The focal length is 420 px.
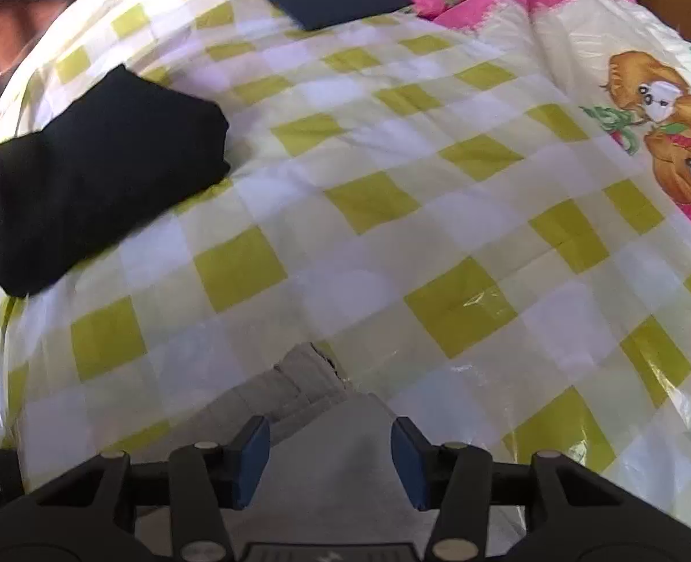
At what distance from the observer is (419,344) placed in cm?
25.5

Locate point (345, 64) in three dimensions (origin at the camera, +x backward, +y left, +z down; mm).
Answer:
(-461, -2, -255)

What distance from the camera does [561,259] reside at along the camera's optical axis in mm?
275

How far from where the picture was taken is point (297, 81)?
1.439ft

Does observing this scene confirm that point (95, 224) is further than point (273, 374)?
Yes

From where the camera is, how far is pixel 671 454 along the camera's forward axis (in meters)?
0.202

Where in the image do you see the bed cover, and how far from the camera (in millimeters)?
[450, 197], 322 millimeters

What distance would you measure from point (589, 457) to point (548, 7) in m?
0.825

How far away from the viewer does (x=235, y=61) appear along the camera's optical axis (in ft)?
1.515

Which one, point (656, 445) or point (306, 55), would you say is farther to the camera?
point (306, 55)

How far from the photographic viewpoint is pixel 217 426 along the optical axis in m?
0.207

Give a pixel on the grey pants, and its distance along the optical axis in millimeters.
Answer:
[305,381], 220 millimeters

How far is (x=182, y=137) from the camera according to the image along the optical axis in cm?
34.4

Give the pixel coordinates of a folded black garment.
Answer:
(104, 167)

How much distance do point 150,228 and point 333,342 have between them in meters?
0.195

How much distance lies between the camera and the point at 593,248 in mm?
286

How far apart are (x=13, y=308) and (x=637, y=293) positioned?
1.758 feet

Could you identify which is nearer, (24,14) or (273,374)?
(273,374)

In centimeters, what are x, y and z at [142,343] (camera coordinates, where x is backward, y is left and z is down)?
(-27.0, 13.9, 4.1)

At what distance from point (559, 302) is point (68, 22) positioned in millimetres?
793
